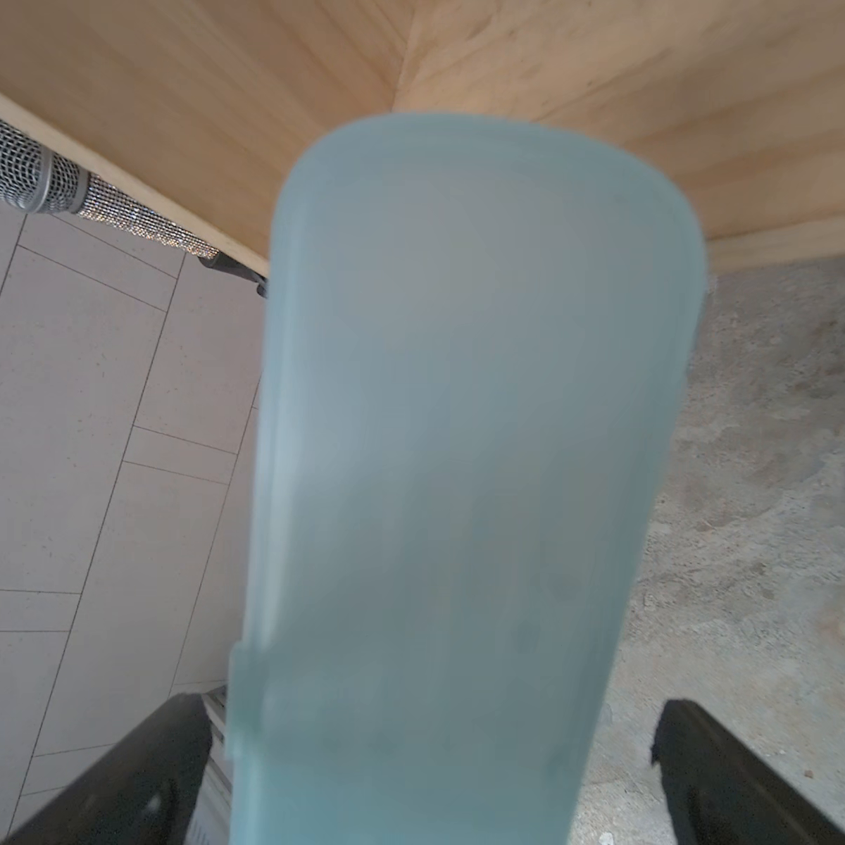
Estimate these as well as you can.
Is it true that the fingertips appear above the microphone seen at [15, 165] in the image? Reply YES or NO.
NO.

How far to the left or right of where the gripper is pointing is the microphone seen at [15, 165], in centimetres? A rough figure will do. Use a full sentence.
The arm's lateral step to align the jaws with the microphone seen at [15, 165] is 22 centimetres to the left.

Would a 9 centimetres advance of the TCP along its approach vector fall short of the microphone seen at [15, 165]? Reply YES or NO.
YES

